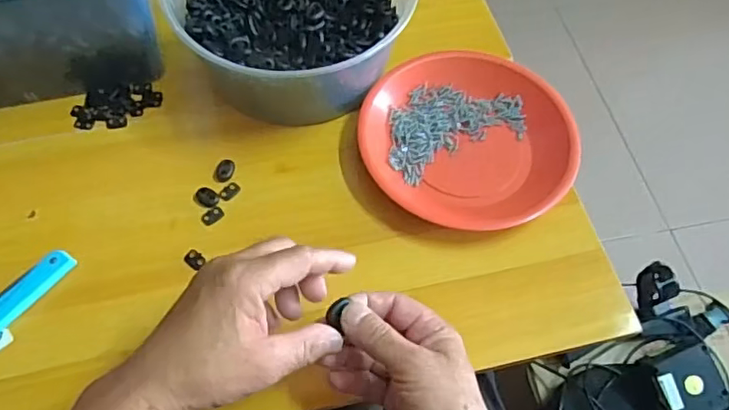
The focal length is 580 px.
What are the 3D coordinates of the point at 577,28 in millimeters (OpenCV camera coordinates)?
(488, -405, 1334)

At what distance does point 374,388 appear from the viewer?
409 millimetres

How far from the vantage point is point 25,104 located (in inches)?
22.13

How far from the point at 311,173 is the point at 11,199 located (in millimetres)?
266

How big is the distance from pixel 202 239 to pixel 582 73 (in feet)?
3.640

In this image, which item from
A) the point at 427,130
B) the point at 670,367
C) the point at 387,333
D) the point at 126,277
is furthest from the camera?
the point at 670,367

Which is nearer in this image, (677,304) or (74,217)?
(74,217)

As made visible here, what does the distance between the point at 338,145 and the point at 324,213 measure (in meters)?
0.069

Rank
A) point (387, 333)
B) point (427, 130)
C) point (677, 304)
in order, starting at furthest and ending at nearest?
point (677, 304) > point (427, 130) > point (387, 333)

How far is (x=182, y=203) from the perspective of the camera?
0.513m

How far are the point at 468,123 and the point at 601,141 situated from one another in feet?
2.821

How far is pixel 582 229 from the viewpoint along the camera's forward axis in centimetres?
51.0

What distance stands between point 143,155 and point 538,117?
37.1 cm

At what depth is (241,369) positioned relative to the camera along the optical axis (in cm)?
32.9

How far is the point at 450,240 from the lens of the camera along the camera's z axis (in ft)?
1.730

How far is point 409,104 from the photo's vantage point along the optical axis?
1.857 ft

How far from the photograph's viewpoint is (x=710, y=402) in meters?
0.671

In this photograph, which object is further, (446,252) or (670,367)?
(670,367)

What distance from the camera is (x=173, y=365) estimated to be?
1.041ft

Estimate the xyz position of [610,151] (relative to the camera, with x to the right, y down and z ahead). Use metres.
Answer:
(0.525, -0.114, 1.244)

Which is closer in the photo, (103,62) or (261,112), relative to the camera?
(261,112)

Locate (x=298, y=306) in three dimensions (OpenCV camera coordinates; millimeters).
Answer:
(-46, 71, 404)

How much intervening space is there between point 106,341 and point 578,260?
396 millimetres
